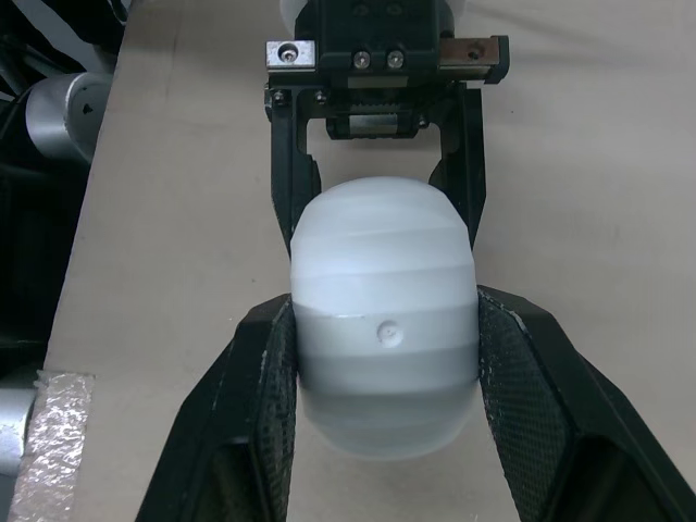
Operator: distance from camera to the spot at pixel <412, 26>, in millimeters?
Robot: 120
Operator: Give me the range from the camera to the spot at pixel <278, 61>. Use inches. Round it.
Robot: 5
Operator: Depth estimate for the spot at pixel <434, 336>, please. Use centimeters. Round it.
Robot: 9
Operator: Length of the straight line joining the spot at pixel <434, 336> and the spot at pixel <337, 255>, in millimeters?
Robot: 26
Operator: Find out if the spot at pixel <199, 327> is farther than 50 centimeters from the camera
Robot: nope
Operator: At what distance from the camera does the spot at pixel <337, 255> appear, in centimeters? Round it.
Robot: 9
